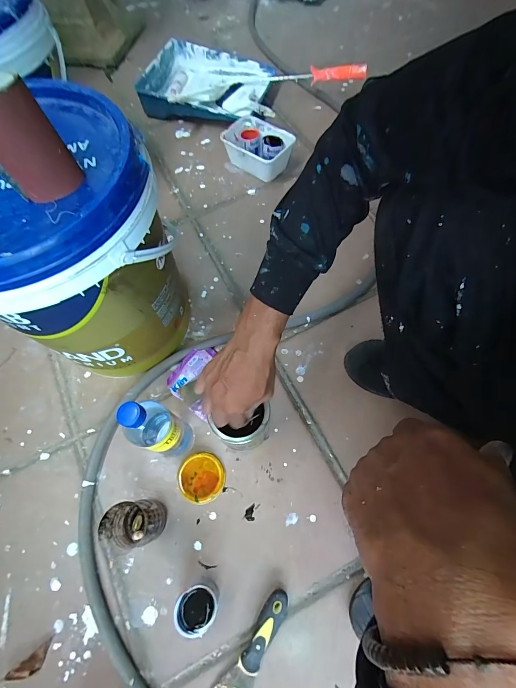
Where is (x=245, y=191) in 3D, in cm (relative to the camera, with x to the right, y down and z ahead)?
(-3.3, -39.7, 83.2)

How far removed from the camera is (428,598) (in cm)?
12.0

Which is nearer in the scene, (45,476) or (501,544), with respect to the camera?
(501,544)

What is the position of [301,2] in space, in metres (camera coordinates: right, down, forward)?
(0.157, -1.219, 1.144)

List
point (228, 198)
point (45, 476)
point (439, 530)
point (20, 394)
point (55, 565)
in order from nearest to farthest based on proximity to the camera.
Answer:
point (439, 530) < point (55, 565) < point (45, 476) < point (20, 394) < point (228, 198)

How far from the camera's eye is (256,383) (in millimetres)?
396

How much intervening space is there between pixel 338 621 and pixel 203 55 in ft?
4.694

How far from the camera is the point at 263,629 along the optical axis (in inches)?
18.26

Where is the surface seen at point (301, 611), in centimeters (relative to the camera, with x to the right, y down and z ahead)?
(6.6, 40.8, 48.8)

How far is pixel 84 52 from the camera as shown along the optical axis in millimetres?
1036

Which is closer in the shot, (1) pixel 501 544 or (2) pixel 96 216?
(1) pixel 501 544

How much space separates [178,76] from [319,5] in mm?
591

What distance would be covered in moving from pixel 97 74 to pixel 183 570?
142.2cm

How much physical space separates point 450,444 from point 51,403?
0.682m

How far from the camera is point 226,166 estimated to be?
2.834 feet

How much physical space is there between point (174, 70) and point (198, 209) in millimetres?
569

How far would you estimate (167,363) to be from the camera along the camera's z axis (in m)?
0.643

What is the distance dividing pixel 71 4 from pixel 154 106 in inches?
19.68

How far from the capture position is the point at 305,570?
509 mm

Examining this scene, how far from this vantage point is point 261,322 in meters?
0.376

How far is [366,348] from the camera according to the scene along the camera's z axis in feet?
2.075

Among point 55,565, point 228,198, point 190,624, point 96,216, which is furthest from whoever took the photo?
point 228,198

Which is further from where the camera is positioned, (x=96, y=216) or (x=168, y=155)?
(x=168, y=155)
